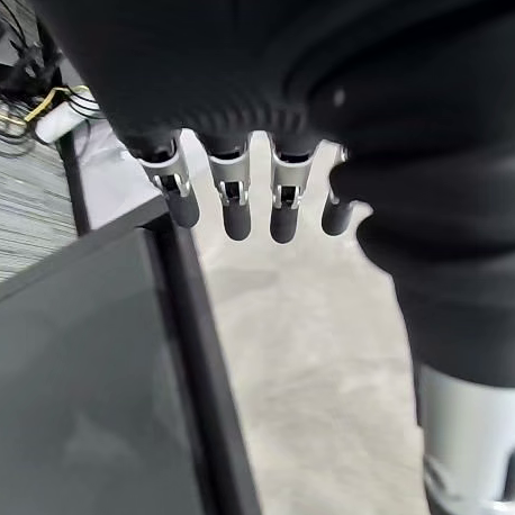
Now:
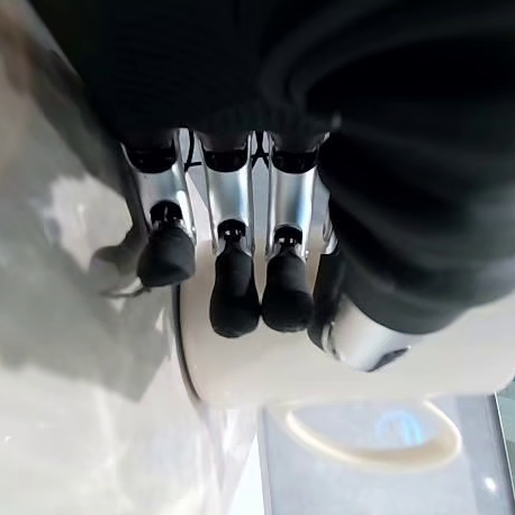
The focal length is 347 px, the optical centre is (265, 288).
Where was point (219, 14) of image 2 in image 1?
on the gripper
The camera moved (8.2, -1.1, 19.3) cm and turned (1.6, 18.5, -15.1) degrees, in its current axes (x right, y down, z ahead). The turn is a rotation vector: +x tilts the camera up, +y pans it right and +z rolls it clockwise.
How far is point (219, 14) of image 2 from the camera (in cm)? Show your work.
Match in image 1: it moves with the camera, so can't triangulate
Estimated depth ≈ 4.9 cm
